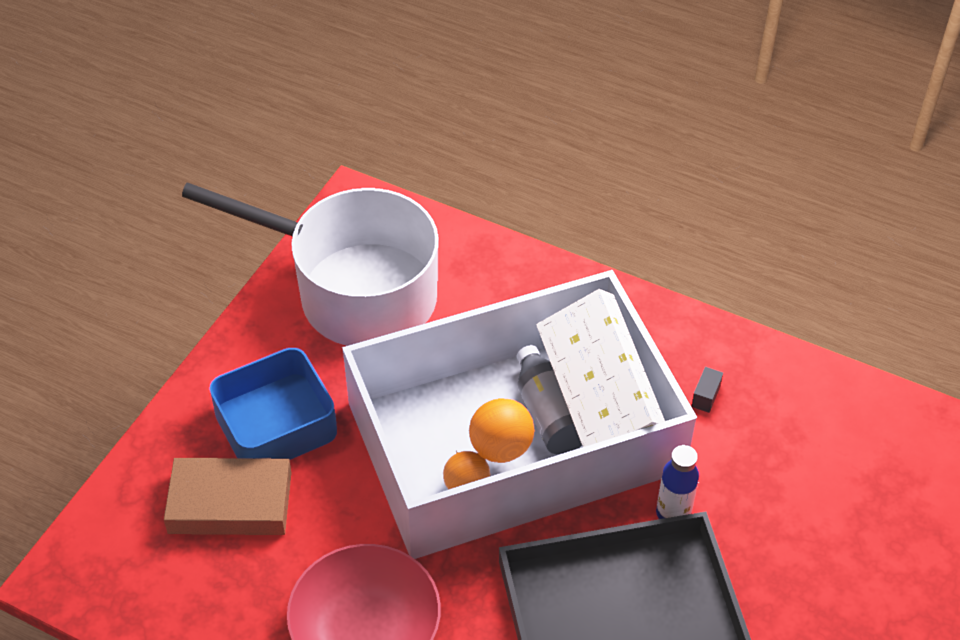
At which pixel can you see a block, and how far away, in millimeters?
(707, 389), 2025 millimeters

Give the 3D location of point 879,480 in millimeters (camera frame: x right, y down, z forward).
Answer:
(521, 209, 1971)

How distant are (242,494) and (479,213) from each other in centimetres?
135.9

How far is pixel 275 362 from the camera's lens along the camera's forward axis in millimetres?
2035

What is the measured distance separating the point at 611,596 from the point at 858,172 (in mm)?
1664

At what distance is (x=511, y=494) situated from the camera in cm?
186.2

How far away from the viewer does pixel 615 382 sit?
1.90m

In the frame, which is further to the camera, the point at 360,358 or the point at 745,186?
the point at 745,186

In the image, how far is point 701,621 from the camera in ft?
6.03

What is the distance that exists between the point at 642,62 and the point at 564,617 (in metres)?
1.90

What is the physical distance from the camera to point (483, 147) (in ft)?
10.78

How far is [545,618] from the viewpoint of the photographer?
1838 millimetres

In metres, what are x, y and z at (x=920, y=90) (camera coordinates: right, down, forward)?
(0.992, -0.517, 3.409)

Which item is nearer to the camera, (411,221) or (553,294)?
(553,294)

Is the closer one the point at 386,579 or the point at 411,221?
the point at 386,579

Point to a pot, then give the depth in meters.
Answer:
[354, 260], 2.203 meters

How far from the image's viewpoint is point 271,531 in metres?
1.91

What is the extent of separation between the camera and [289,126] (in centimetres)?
332.3

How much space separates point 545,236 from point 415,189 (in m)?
0.30
